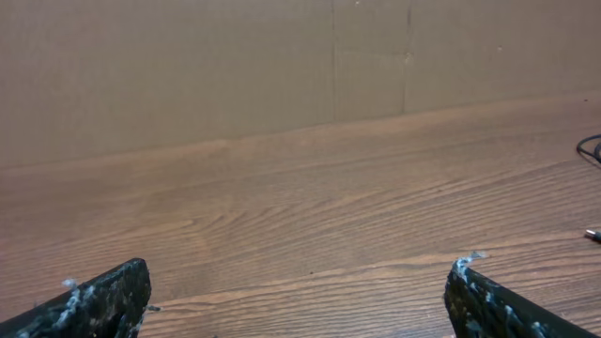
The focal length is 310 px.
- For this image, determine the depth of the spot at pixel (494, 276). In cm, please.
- 28.2 cm
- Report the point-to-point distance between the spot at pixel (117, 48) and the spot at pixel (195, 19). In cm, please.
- 14.1 cm
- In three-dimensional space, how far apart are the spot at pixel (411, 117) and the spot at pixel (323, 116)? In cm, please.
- 18.0 cm
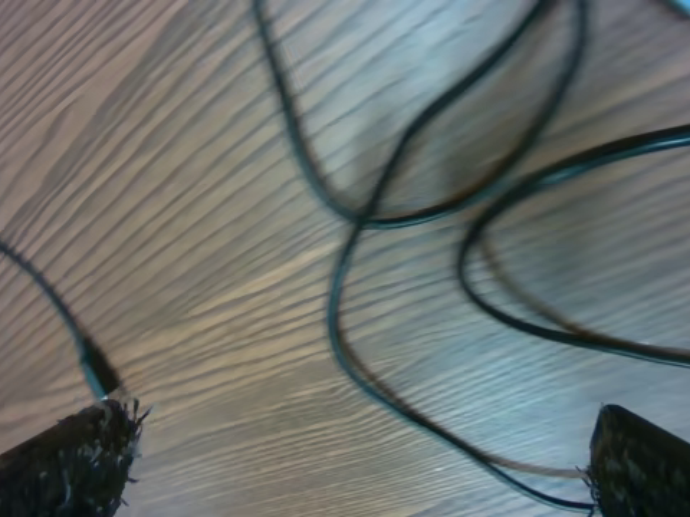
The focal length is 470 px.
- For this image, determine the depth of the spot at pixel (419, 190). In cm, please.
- 20.1 cm
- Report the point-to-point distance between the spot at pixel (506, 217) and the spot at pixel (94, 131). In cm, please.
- 20.2 cm
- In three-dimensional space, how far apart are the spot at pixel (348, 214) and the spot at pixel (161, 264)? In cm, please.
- 11.0 cm
